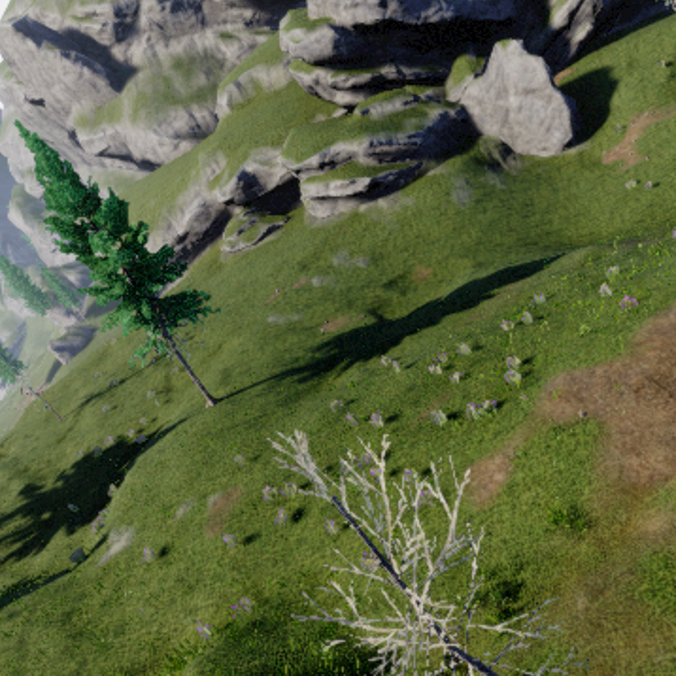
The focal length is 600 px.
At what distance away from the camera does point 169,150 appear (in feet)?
232

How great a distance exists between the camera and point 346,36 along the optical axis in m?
50.8

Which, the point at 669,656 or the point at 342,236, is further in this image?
the point at 342,236

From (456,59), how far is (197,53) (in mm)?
33585

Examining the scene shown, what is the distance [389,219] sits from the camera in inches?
1847

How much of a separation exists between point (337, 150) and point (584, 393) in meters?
36.5

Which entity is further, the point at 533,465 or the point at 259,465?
the point at 259,465

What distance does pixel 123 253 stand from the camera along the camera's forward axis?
27.7 meters

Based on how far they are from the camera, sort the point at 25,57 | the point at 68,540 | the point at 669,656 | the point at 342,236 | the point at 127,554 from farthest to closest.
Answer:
the point at 25,57
the point at 342,236
the point at 68,540
the point at 127,554
the point at 669,656

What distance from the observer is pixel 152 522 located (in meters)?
25.3

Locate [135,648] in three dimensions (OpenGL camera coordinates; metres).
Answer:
(-6.79, -10.48, -19.77)

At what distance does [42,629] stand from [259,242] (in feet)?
124

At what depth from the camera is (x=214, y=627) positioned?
60.0 ft

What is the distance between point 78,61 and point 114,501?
6068 cm

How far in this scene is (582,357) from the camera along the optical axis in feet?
65.1

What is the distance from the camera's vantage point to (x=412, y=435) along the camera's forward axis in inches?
861

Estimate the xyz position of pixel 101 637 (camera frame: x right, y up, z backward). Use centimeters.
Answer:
(-828, -1055, -2074)

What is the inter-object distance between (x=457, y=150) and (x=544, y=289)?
24993 mm

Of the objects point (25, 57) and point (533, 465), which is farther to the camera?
point (25, 57)

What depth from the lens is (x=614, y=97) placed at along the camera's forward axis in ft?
156

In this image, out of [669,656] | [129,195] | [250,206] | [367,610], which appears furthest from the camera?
[129,195]

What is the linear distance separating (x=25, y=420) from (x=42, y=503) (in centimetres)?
1402

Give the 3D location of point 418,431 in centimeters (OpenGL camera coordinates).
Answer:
(299, -351, -2194)
